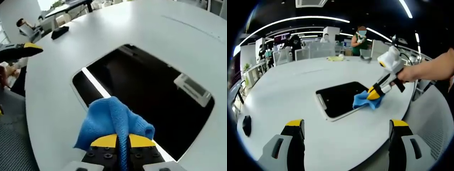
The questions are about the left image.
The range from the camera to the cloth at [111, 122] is 12.1 cm.
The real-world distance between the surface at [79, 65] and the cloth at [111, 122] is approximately 17.3 cm.
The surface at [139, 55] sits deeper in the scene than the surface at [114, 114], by 9.6 cm.
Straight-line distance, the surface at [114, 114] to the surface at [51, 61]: 27.9 cm.
